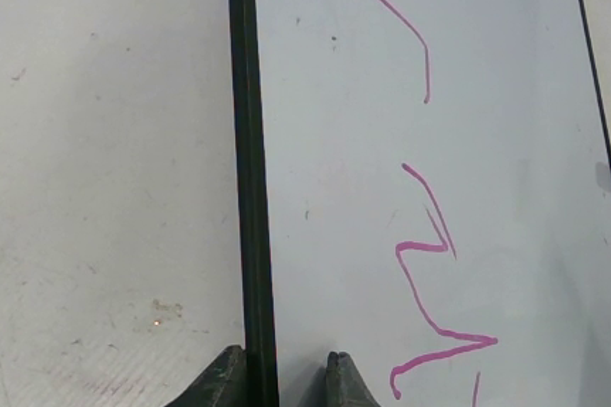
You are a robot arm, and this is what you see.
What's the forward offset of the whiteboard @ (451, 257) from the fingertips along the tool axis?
2.2 in ahead.
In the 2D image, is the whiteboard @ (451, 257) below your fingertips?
No.
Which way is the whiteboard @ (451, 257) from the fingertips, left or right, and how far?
2.0 in right.
